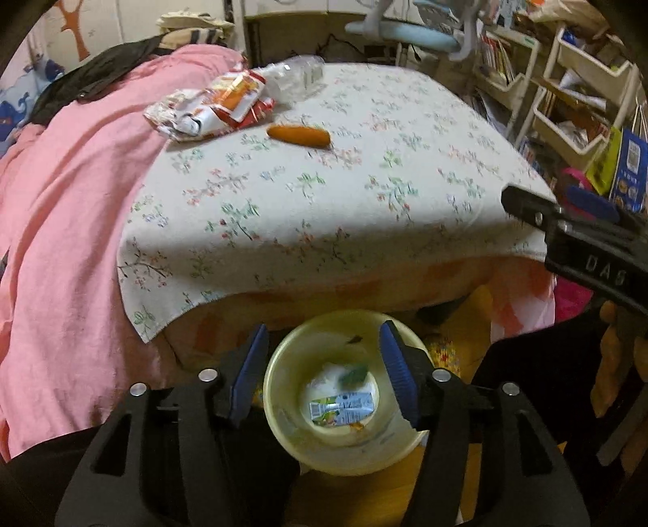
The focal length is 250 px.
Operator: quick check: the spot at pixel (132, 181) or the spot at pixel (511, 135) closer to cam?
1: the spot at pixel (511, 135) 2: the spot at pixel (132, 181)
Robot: 2
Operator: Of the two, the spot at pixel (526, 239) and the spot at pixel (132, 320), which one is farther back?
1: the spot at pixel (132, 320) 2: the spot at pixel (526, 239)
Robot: 2
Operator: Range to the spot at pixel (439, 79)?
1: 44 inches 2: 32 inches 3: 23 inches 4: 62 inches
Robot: 2
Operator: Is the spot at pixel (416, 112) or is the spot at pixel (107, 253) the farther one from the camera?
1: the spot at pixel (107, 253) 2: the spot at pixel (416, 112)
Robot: 2
